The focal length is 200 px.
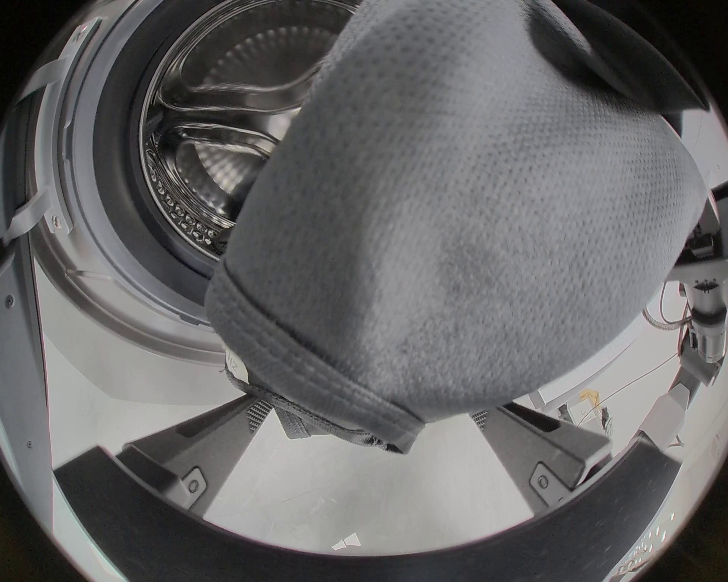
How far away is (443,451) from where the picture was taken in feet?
1.70

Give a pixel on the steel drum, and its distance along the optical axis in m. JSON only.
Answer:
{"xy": [220, 167], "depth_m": 0.279}

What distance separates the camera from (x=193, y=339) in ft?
0.55

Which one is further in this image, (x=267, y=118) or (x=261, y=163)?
(x=261, y=163)

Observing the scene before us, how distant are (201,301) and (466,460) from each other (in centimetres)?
88.6

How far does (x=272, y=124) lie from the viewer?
24.5 cm

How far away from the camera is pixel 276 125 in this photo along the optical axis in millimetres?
250

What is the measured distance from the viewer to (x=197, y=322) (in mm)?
139

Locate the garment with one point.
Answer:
[471,228]

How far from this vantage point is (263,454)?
304 mm

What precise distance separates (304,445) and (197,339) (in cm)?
35.5

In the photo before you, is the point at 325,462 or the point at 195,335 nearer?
the point at 195,335

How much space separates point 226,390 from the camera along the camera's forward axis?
10.80 inches

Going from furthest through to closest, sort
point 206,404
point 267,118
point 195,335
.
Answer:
point 206,404 > point 267,118 > point 195,335

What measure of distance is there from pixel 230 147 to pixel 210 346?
325 millimetres

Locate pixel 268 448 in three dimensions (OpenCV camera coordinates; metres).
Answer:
(-0.199, 0.331, 0.317)

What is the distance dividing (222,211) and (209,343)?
0.31m

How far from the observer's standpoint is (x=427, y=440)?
52.6 centimetres

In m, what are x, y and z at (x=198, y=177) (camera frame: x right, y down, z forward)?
(-0.310, -0.212, 0.268)
